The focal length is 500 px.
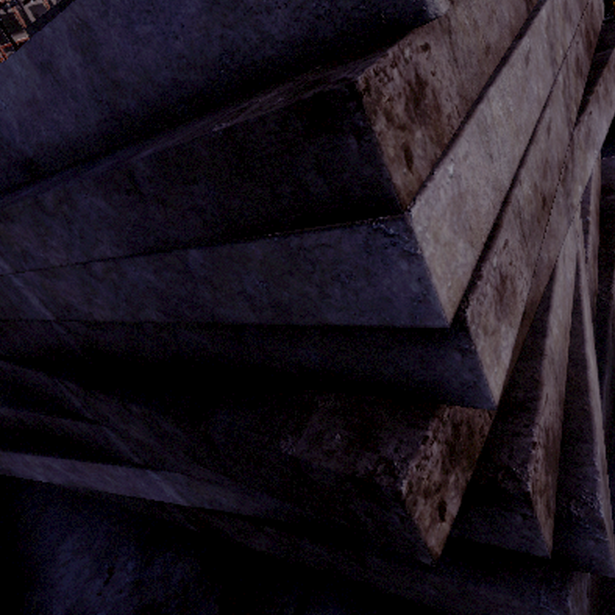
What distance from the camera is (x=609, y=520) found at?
1818 mm

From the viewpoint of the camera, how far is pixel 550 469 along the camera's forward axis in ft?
5.63

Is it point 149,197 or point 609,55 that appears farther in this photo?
point 609,55

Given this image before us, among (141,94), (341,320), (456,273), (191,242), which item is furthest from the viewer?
(141,94)

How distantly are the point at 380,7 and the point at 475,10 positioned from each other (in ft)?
1.79

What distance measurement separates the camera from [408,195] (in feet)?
3.59

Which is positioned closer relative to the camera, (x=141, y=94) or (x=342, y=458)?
(x=342, y=458)

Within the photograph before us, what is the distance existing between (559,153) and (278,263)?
1.53 m

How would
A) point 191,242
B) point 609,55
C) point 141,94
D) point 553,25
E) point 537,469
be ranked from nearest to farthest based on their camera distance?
point 191,242 < point 537,469 < point 141,94 < point 553,25 < point 609,55

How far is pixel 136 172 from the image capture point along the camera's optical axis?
54.4 inches

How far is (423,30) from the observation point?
47.2 inches

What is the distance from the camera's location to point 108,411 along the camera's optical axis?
2386 mm

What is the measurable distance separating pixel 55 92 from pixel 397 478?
2003mm

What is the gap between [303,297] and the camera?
1371 mm

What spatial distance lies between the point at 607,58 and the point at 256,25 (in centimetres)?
270

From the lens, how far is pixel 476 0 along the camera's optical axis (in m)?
1.55

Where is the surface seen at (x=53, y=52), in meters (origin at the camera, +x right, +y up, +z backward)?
(-1.01, 1.02, -1.85)

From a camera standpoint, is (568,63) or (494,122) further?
(568,63)

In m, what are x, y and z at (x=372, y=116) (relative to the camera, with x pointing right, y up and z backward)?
(0.13, 0.38, -0.98)

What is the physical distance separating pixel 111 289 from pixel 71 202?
387mm

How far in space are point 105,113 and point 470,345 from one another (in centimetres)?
166

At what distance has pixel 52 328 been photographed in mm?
2495

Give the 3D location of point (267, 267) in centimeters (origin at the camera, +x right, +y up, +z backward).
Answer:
(-11, 11, -136)
